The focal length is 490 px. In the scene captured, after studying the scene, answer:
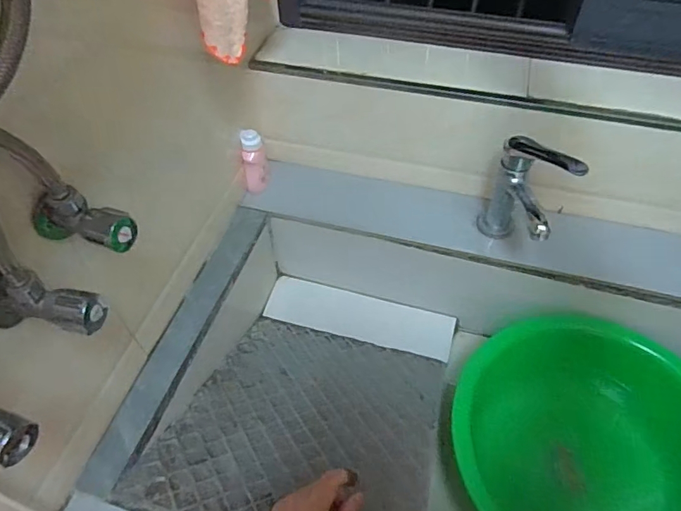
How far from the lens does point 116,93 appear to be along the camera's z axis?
0.48 meters

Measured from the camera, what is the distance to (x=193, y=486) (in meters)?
0.56

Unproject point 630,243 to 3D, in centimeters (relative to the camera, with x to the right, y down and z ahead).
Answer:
(50.9, -2.2, 86.3)

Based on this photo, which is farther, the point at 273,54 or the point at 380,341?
the point at 380,341

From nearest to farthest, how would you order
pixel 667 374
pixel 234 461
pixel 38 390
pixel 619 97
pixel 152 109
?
pixel 38 390
pixel 152 109
pixel 234 461
pixel 667 374
pixel 619 97

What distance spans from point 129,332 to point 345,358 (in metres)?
0.35

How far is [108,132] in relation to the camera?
0.48 metres

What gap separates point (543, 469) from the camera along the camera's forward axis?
73.0 centimetres

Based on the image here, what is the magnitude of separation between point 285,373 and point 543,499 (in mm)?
423

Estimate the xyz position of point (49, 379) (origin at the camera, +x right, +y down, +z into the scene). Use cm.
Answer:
(-26.8, 11.4, 45.2)

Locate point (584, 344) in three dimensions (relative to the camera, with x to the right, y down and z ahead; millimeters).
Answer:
(361, 132, 728)

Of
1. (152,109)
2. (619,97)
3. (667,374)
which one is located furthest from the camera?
(619,97)

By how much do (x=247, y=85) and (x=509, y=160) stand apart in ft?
1.29

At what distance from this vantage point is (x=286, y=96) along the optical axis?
74.7 centimetres

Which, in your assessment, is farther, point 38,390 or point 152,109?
point 152,109

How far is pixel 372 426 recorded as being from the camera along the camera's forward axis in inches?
26.46

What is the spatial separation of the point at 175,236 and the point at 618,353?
64.6 cm

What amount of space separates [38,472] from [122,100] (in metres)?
0.37

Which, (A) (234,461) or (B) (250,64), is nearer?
(A) (234,461)

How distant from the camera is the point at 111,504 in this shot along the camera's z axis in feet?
1.75

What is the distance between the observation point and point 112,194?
1.621ft

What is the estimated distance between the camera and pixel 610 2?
692mm

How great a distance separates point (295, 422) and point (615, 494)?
0.47 meters
